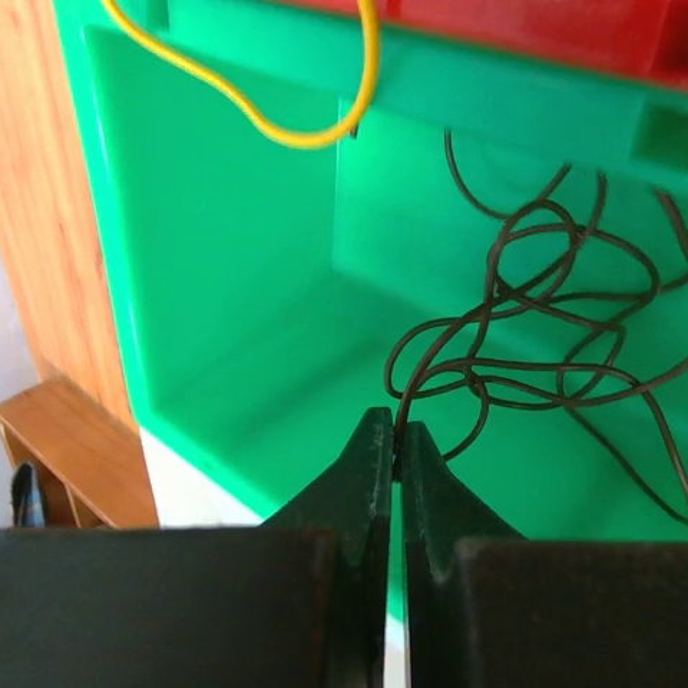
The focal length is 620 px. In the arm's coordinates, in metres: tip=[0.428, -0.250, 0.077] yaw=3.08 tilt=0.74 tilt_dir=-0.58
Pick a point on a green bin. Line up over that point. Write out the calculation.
Green bin: pixel (287, 251)
Spot straight below the gripper: (498, 353)
Offset right in the picture ≈ -0.067 m
Offset up in the picture ≈ 0.019 m
Picture right, in the arm's axes = (cos(yaw), sin(yaw)) = (cos(3.08), sin(3.08)) = (-0.998, 0.062)
Picture up, in the arm's axes = (-sin(yaw), cos(yaw)) = (-0.062, -0.998)
Move = offset right × picture right + offset up × picture up = -0.067 × (-0.998, 0.062) + 0.019 × (-0.062, -0.998) = (0.066, -0.023) m
New position = tip + move = (0.428, -0.250) + (0.066, -0.023) = (0.494, -0.273) m
Distance to move = √(0.066² + (-0.023)²) = 0.070 m
Lined up to begin with (within 0.02 m)? 0.070 ≥ 0.02, so no
